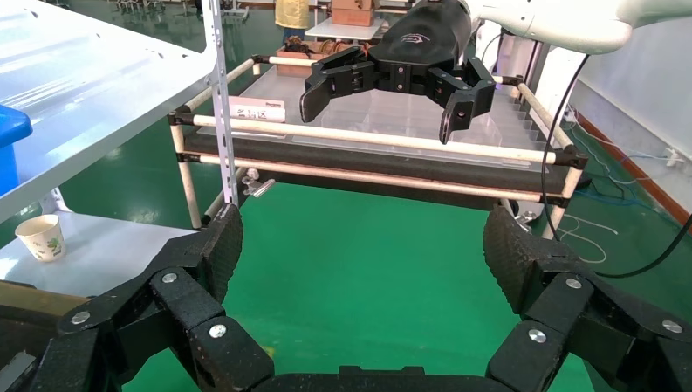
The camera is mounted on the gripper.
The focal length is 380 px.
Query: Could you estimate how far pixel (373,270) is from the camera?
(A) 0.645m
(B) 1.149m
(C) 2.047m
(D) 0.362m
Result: A
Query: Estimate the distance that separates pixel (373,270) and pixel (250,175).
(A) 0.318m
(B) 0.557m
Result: B
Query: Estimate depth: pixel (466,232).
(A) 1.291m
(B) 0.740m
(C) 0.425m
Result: B
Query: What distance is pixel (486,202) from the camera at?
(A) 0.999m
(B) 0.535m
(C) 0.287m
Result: A
